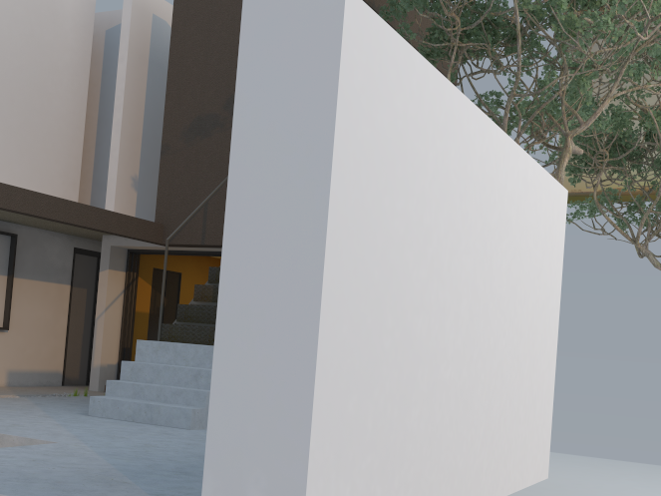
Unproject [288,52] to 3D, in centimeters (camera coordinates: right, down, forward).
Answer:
(-17, -79, 367)

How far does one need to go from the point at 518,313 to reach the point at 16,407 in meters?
4.97

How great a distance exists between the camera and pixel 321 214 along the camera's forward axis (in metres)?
3.50

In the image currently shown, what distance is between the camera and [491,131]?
5353 mm

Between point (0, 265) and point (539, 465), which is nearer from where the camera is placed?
point (539, 465)

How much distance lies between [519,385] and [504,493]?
2.50 feet

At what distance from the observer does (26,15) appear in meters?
12.1

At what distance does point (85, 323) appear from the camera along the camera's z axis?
518 inches

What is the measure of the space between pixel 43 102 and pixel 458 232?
902cm

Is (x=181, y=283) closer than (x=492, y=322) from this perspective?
No

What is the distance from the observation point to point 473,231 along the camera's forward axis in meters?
5.10

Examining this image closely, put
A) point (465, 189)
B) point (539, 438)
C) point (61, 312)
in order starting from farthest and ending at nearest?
point (61, 312), point (539, 438), point (465, 189)

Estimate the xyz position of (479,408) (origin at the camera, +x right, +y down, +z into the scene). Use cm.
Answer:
(91, 98, 531)

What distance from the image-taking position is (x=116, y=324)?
1247 centimetres

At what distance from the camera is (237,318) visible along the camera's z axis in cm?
361

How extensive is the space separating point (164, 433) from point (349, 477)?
3729mm

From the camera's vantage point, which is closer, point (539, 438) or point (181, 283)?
point (539, 438)

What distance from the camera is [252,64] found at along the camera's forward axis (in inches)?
147

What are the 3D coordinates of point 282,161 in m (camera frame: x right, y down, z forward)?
(-0.19, -0.35, 3.61)

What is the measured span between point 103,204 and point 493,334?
367 inches

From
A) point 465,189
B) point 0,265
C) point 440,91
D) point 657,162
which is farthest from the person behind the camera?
point 657,162

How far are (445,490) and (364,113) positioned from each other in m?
2.23

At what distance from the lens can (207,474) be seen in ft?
11.7
